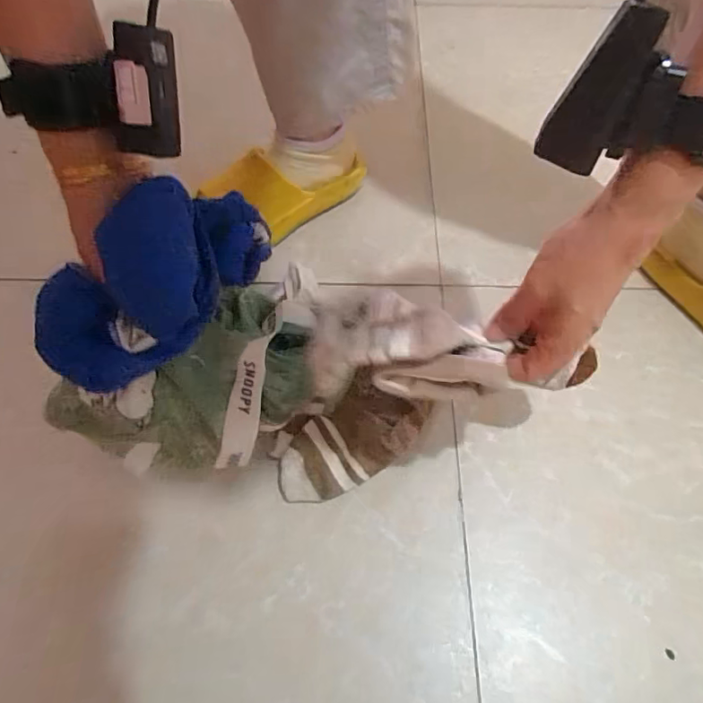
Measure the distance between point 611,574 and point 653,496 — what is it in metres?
0.08

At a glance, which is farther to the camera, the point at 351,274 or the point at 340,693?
the point at 351,274

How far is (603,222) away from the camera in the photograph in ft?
0.86

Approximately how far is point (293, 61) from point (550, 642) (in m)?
0.51

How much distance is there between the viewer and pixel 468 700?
0.36 metres

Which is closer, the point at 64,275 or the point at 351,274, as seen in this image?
the point at 64,275

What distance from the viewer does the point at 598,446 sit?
460mm

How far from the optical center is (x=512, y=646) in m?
0.38

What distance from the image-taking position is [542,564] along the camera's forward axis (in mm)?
410

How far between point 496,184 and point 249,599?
24.50 inches

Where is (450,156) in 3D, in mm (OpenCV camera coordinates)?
(141, -277, 734)

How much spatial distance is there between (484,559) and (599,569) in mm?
91

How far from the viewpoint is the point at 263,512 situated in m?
0.43

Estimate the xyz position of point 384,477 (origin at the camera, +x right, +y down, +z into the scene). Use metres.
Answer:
(0.028, 0.108, 0.444)

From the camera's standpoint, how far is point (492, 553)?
41.3cm

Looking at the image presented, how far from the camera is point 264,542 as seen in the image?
41.7cm

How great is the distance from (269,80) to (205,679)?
0.49 m

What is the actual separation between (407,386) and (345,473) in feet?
0.44

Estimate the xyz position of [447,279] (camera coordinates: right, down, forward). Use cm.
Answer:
(10.3, -7.7, 55.5)

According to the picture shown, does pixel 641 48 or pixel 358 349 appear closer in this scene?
pixel 641 48

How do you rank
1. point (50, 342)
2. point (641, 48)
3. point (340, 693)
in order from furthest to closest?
point (340, 693), point (50, 342), point (641, 48)

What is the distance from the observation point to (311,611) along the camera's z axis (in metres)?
0.39

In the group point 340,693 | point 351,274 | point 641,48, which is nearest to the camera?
point 641,48
